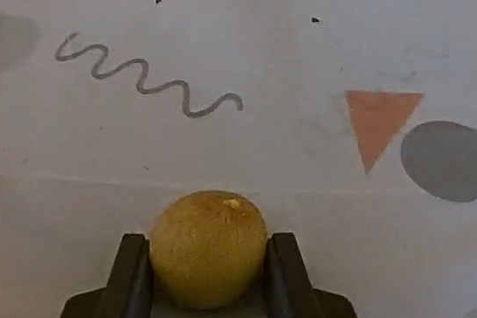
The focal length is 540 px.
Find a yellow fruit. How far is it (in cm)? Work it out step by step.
Pixel: (208, 249)
Opposite edges: (208, 190), (208, 310)
Apparent span = 310 − 190 = 120 px
Physical span ≈ 2.6 cm
Depth = focal length × physical span / apparent span = 540 × 2.6 / 120 = 11.7 cm
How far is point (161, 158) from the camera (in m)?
0.147
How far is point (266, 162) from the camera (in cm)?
14.5
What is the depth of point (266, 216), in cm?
13.4
